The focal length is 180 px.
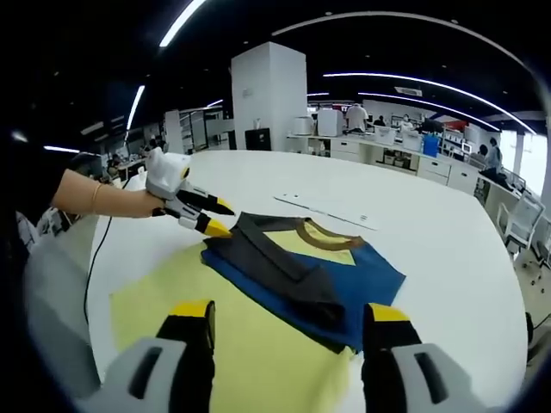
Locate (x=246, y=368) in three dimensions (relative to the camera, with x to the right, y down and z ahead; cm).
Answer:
(-4.1, 15.7, 14.1)

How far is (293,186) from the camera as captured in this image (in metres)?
0.594

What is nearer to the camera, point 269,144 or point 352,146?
point 352,146

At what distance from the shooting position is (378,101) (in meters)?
4.625

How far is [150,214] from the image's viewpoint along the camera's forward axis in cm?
26.5

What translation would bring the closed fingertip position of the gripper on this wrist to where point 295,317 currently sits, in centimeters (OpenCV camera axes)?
(0.1, 6.2, 6.8)

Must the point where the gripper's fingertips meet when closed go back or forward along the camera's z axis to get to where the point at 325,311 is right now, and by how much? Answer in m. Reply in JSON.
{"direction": "forward", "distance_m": 0.061}

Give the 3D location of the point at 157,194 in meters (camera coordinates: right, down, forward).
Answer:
(-0.213, -0.042, 0.247)

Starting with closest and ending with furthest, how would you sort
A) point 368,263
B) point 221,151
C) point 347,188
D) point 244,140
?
point 368,263 → point 347,188 → point 221,151 → point 244,140

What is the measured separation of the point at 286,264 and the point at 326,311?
0.352ft

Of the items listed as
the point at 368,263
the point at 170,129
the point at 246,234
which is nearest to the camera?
the point at 368,263

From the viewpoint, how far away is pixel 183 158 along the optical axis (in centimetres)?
26.1

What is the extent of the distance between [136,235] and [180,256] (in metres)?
0.217

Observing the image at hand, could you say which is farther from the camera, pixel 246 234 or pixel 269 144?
pixel 269 144

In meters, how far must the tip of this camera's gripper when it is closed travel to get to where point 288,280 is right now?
0.126

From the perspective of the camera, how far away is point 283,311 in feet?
0.677

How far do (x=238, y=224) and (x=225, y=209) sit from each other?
0.168 feet

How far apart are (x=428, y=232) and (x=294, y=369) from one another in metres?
0.395

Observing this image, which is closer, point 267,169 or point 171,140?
point 267,169

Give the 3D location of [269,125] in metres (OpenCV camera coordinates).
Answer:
(-0.264, -1.522, 2.611)

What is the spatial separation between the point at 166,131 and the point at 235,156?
5.923 metres

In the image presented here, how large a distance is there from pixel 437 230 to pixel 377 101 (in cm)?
656.6

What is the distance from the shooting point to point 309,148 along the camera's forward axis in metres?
3.028

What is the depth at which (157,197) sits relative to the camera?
0.254 m

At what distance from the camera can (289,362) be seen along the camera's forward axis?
148 mm

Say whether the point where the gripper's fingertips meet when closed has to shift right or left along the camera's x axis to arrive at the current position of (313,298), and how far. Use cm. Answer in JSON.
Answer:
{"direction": "right", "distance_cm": 2.4}

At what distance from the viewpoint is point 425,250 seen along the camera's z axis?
0.917ft
